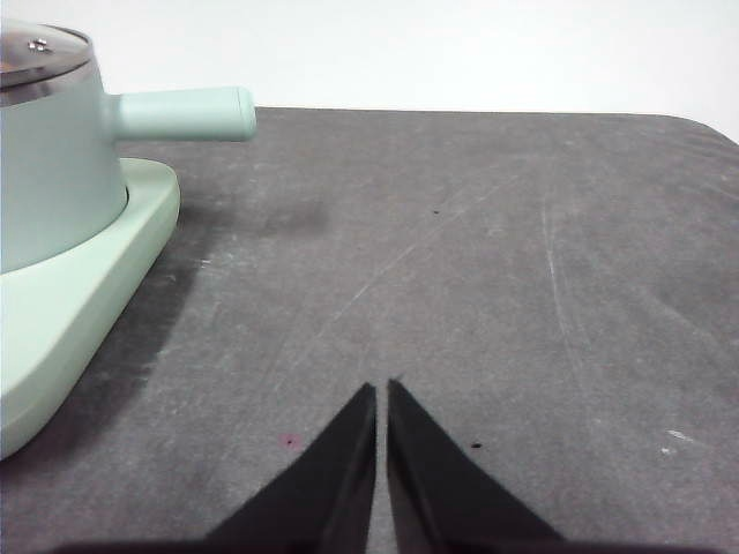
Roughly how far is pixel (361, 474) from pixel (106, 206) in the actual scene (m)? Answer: Just about 0.268 meters.
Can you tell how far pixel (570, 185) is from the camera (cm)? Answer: It's about 50.7 centimeters away.
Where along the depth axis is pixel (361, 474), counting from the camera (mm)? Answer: Estimated at 94 millimeters.
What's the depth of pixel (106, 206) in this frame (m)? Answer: Approximately 0.300 meters.
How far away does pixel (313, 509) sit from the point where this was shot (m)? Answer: The camera is 0.073 meters from pixel (313, 509).
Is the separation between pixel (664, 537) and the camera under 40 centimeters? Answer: yes
